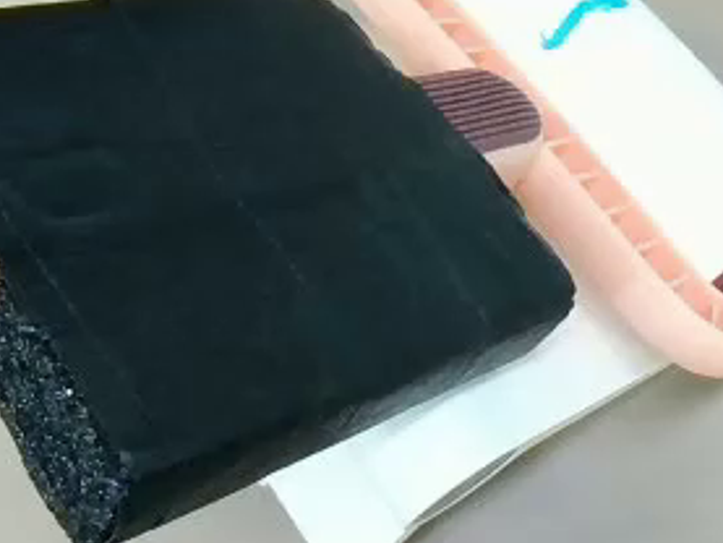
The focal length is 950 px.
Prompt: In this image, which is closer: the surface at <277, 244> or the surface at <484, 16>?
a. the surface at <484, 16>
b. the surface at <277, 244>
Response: b

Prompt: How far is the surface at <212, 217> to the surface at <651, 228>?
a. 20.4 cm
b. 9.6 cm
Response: b

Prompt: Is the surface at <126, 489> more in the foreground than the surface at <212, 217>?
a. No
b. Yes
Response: b

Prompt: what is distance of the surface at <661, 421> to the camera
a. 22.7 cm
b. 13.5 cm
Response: a

